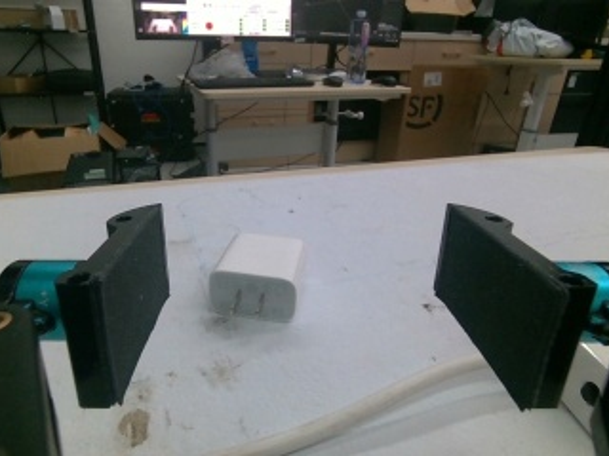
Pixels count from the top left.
Is the surface at (373, 92) set back farther from the camera than the plug block @ (257, 276)? Return a boolean.
True

Please report the distance between the lens and the surface at (216, 90).
Somewhere near 1392 millimetres.

How far is the surface at (598, 232) from me, looking through this camera?
Roughly 359 millimetres.

Depth reading at the surface at (413, 344)?
217 millimetres from the camera.

Tell me: the surface at (75, 289) or the surface at (99, 126), which is nearer the camera?
That would be the surface at (75, 289).

